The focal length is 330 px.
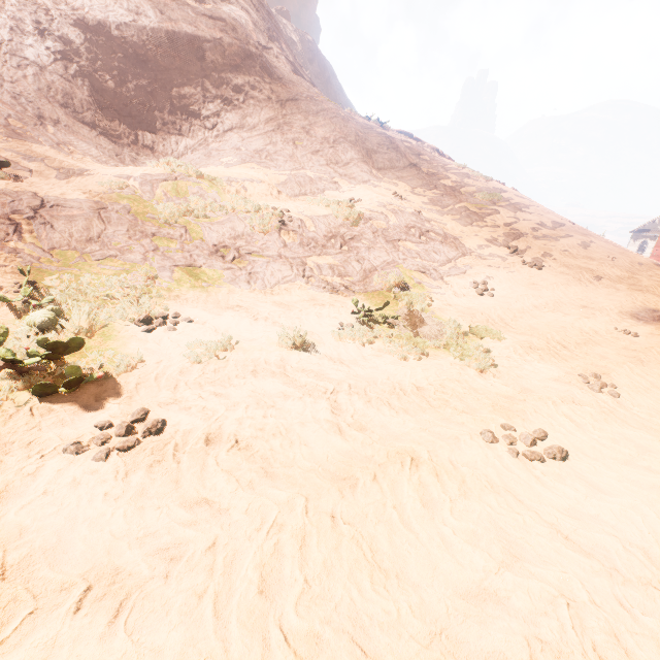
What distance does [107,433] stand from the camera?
2.98 m

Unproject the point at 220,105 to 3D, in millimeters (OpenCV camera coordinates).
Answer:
(-4698, -9595, 14117)

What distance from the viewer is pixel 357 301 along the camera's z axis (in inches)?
271

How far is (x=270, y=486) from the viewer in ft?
8.95

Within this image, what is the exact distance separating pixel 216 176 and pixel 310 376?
344 inches

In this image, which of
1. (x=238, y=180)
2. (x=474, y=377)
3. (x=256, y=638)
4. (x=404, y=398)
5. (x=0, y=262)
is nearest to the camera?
(x=256, y=638)

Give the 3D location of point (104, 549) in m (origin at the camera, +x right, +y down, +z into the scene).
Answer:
(-1.42, 1.38, 2.08)

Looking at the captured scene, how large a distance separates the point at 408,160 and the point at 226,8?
20.4m

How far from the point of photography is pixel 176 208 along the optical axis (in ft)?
26.6

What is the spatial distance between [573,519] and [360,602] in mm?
2051

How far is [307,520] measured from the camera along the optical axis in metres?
2.44

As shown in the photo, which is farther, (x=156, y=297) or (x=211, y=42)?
(x=211, y=42)

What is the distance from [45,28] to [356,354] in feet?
53.2

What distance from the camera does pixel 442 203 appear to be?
1361cm

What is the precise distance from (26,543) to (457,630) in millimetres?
2672

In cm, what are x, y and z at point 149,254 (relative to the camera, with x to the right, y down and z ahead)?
(-380, -159, 694)

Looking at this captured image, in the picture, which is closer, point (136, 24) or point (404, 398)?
point (404, 398)

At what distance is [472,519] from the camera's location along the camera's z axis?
2.66 m

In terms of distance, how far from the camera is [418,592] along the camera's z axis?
2.09 meters

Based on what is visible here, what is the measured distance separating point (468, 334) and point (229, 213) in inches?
259

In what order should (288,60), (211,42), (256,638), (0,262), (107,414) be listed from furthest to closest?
(288,60)
(211,42)
(0,262)
(107,414)
(256,638)

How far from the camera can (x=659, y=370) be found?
6.08 metres

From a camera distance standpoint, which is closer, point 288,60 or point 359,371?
point 359,371
